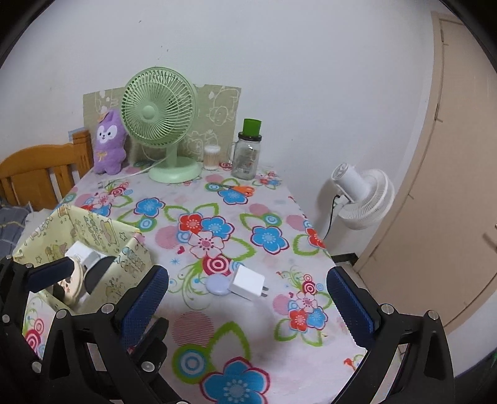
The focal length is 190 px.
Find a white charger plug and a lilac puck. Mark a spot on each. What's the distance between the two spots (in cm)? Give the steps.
White charger plug: at (247, 283), depth: about 26.5 cm
Lilac puck: at (217, 285), depth: about 27.3 cm
Gap in the image plane: about 4.6 cm
Depth gap = 27.3 - 26.5 = 0.8 cm
Straight-line distance = sqrt(gap in the image plane^2 + depth gap^2) = sqrt(4.6^2 + 0.8^2) = 4.7 cm
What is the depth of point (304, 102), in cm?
60.0
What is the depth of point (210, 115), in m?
0.587
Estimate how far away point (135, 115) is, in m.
0.361
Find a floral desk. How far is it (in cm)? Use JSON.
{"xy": [236, 338], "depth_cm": 21.7}
